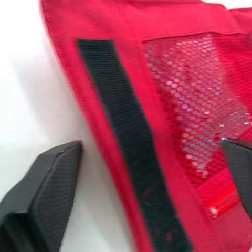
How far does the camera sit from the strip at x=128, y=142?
3.8in
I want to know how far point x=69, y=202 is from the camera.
3.1in
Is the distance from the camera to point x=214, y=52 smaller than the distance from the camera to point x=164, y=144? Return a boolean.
false
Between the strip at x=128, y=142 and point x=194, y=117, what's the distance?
1.9in
